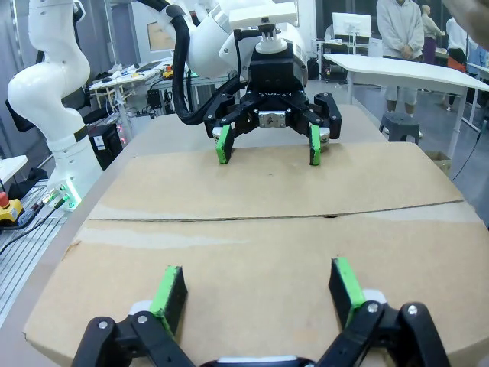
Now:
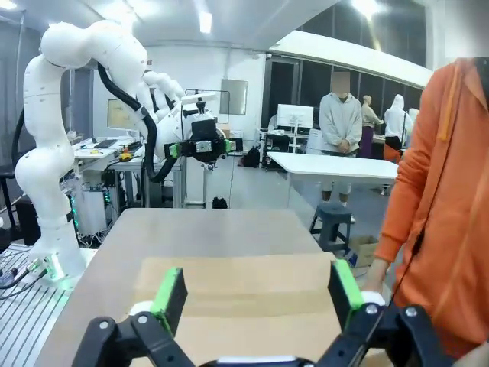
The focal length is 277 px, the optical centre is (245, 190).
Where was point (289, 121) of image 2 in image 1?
[347, 29]
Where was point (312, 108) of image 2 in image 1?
[369, 17]
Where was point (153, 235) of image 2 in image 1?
[178, 141]
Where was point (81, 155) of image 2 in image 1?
[121, 81]
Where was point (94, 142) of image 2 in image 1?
[136, 67]
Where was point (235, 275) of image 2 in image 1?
[262, 175]
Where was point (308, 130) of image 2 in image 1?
[367, 39]
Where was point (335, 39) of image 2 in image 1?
out of view
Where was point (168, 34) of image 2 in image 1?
out of view
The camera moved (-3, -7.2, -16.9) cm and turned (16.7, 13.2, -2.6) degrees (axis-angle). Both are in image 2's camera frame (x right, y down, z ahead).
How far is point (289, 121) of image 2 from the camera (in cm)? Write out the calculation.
In image 1: (347, 29)
Lens distortion: too large to triangulate
Depth ≈ 473.0 cm
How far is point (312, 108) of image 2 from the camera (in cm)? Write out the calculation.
In image 1: (369, 17)
Lens distortion: too large to triangulate
Depth ≈ 477.3 cm
